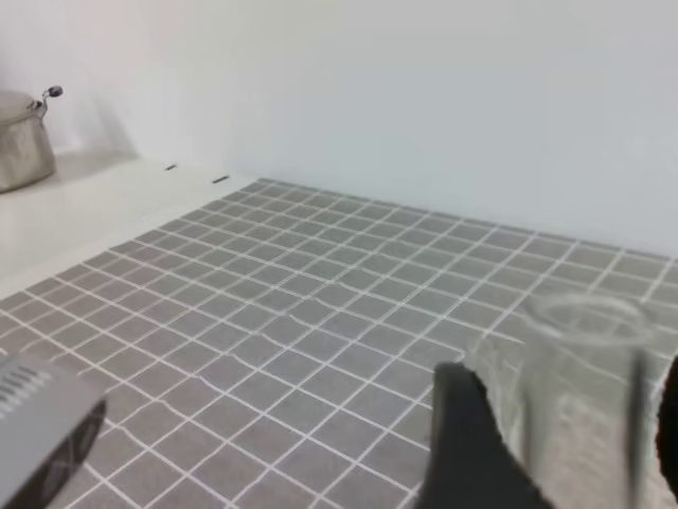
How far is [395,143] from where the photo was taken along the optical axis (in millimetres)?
810

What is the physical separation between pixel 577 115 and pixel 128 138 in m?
0.829

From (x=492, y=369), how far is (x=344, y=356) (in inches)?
4.90

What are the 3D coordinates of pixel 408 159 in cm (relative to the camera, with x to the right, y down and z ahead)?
(10.1, -14.2, 80.9)

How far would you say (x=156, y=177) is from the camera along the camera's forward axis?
1.069 meters

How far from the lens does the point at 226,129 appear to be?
3.312 ft

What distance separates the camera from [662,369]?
49.8 cm

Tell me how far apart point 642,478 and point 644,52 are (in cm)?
38.9

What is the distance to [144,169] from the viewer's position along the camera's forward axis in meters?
1.120

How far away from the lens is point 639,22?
1.895 feet

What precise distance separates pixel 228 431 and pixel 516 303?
0.291m

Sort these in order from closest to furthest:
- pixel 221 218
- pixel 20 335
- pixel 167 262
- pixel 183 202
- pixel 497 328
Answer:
pixel 497 328, pixel 20 335, pixel 167 262, pixel 221 218, pixel 183 202

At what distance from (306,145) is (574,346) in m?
0.515

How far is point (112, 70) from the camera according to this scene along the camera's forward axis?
1.131 metres

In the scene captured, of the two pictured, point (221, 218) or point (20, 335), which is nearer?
point (20, 335)

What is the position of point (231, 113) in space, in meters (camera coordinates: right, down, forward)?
(-0.146, -0.242, 0.985)

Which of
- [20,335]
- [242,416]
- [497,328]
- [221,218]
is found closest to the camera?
[242,416]

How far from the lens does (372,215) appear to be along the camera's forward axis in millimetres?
825

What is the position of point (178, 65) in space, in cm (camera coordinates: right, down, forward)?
(-23.3, -32.4, 101.2)

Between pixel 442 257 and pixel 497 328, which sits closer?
pixel 497 328

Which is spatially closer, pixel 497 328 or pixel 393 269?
pixel 497 328

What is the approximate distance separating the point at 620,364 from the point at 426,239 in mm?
299

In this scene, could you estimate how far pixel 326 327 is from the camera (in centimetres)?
60.2
